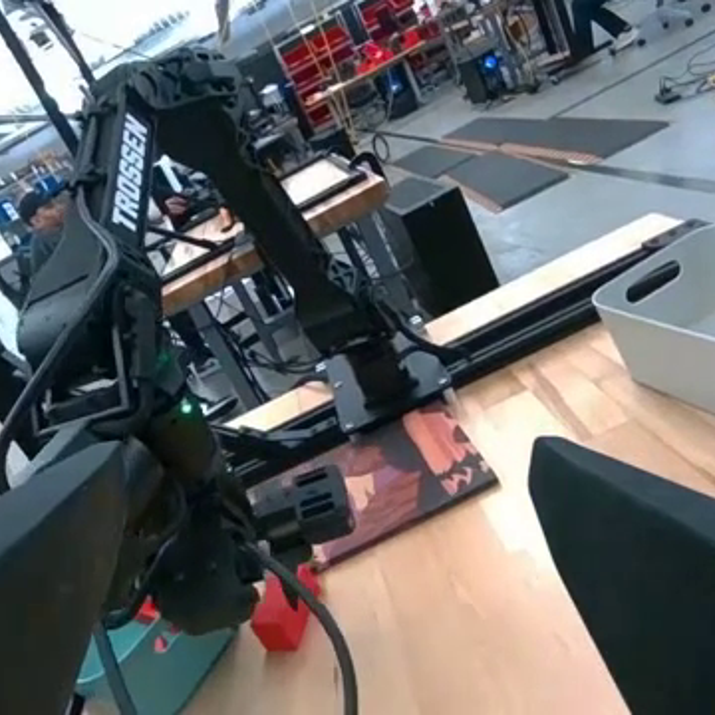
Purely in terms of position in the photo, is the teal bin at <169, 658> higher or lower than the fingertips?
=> Lower.
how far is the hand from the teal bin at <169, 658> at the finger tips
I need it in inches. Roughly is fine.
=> ~17 in.
